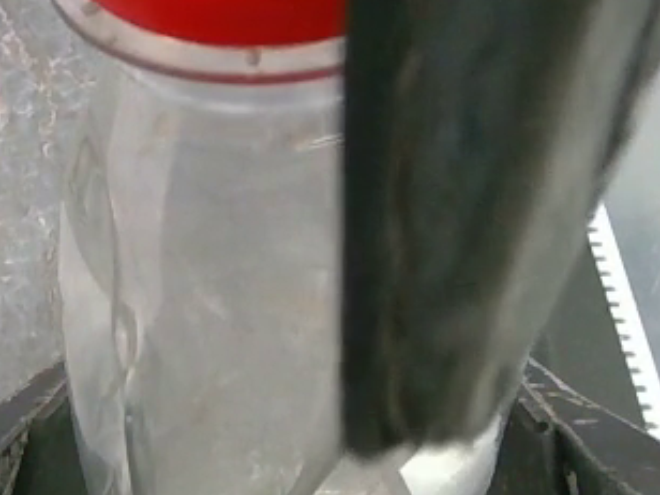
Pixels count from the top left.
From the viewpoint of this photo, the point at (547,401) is 11.0 centimetres away.
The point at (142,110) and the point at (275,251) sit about 1.7 centimetres from each other.
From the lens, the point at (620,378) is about 46.0 centimetres away.
